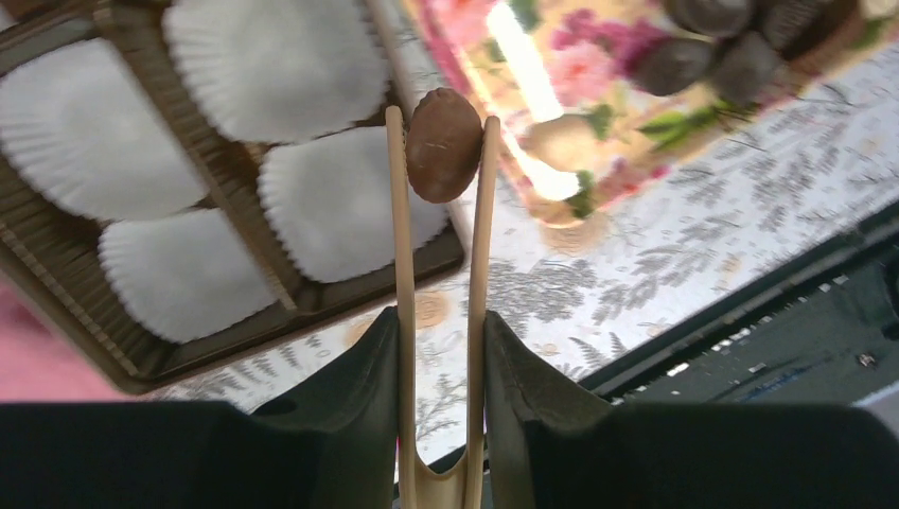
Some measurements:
If this picture were projected onto a translucent screen, which side would the flowered tray at (591, 36) be on for someone watching from behind it: left or right?

left

Would shoving the flowered tray at (591, 36) rightward bring it closer to the middle of the picture?

no

